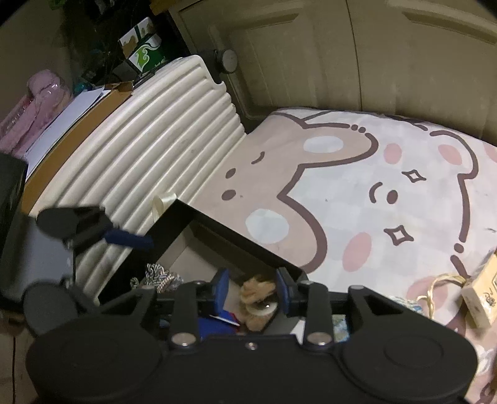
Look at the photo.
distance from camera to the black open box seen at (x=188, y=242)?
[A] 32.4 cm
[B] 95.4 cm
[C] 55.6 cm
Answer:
A
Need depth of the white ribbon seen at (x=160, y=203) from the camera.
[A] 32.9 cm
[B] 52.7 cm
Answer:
A
